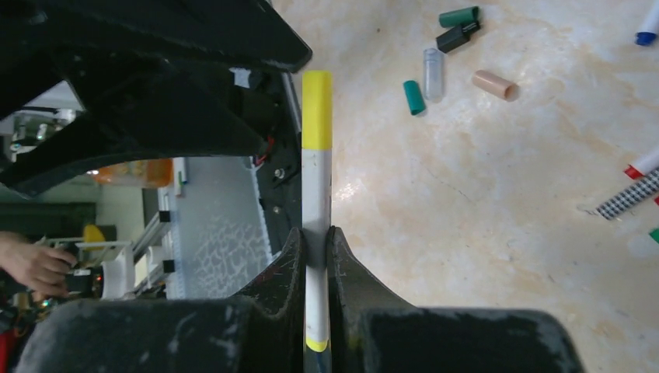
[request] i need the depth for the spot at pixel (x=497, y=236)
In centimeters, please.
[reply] 25.1cm
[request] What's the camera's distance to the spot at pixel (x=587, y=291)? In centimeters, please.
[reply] 20.8cm
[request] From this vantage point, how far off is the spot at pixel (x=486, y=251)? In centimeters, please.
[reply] 25.6cm
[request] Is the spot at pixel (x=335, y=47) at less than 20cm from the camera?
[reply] No
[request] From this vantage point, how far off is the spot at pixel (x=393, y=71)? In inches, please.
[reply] 13.0in
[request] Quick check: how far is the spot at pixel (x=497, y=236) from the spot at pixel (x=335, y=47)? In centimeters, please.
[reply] 27.8cm
